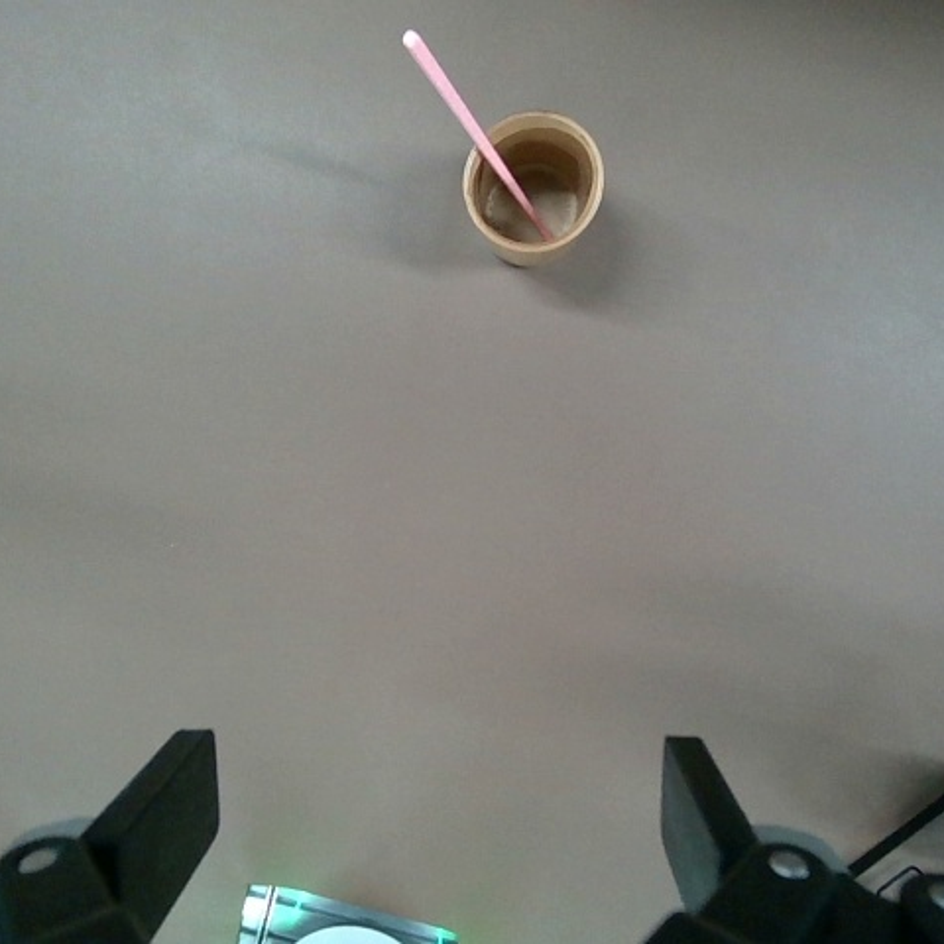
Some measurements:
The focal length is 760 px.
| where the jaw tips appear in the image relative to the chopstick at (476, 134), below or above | below |
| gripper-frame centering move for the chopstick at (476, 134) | right 0.3 centimeters and up 21.8 centimeters |
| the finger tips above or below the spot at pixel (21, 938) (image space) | above |
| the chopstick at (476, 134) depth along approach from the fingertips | 28.6 centimeters |
